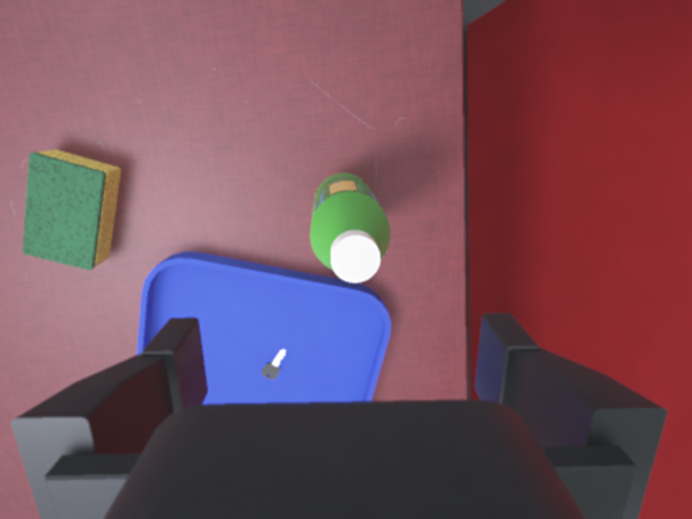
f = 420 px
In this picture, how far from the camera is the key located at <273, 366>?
I'd estimate 47.5 cm.

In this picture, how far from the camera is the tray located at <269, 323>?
I'd estimate 46.1 cm.

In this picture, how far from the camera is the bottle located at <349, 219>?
I'd estimate 27.9 cm.

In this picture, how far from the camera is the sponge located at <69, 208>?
I'd estimate 37.9 cm.

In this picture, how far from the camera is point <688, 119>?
I'd estimate 47.6 cm.

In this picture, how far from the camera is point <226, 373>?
I'd estimate 47.8 cm.

